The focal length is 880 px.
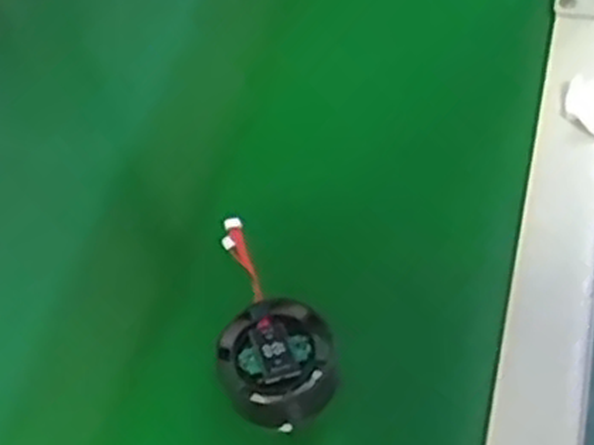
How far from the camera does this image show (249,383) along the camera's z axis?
383 millimetres

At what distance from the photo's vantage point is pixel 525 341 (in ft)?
1.527

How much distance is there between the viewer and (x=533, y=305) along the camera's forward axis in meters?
0.471

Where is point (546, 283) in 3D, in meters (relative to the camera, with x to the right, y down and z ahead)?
(0.136, 0.033, 0.468)

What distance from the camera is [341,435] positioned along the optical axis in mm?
606

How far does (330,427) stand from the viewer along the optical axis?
609mm

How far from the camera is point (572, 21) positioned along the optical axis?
1.743 ft

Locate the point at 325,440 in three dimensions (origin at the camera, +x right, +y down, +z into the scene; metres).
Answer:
(0.021, 0.152, 0.608)

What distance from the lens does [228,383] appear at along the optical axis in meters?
0.389

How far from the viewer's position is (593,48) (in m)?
0.505

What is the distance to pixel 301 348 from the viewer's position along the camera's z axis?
0.393m
